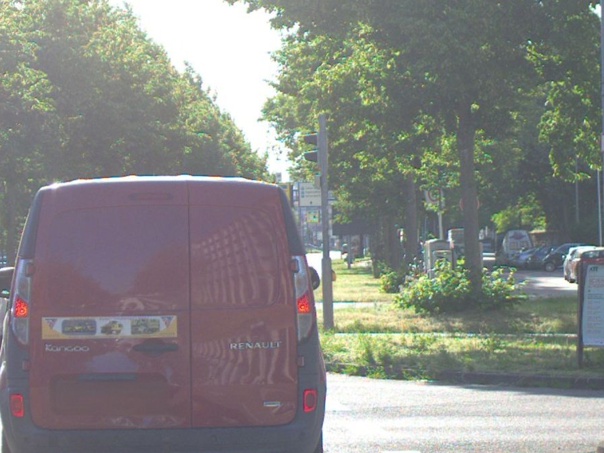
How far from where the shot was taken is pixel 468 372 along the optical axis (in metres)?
25.1

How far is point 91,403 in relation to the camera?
1166cm

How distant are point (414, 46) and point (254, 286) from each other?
2877cm

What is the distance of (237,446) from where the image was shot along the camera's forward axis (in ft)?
38.1

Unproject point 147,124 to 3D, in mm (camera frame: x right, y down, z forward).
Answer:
(-4790, -3153, 71911)

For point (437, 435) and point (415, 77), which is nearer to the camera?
point (437, 435)

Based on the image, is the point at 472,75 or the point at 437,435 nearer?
the point at 437,435

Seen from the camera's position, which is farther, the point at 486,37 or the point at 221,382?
the point at 486,37

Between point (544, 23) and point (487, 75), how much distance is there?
1.39 m

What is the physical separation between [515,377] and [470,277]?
16.0 m

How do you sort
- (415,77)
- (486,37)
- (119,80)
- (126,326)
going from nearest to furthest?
(126,326) → (486,37) → (415,77) → (119,80)

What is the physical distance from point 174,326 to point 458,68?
25.9m

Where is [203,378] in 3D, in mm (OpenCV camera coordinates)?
(-495, 760, 11668)

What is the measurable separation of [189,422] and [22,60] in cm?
3894

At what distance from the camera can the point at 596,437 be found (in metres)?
16.4

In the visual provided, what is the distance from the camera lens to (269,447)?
11632 mm

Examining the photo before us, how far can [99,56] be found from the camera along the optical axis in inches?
2367

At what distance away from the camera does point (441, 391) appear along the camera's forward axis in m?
22.5

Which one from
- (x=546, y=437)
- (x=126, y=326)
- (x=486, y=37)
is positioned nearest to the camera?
(x=126, y=326)

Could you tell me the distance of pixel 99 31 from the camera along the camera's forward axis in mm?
59860

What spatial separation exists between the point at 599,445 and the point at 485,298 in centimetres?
2443

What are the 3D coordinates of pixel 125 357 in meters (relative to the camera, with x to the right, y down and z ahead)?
(-0.88, 0.66, 11.62)

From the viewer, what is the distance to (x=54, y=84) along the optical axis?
2335 inches
